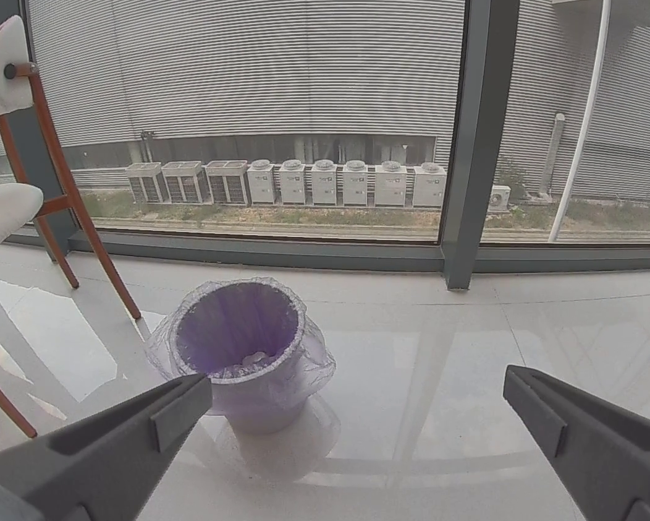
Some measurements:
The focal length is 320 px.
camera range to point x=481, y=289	85.3 cm
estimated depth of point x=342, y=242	100.9 cm
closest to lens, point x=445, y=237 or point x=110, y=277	point x=110, y=277
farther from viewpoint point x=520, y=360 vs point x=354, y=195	point x=354, y=195
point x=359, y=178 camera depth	90.3 cm
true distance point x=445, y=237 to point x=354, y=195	29.9 cm
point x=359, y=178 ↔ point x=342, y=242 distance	21.3 cm
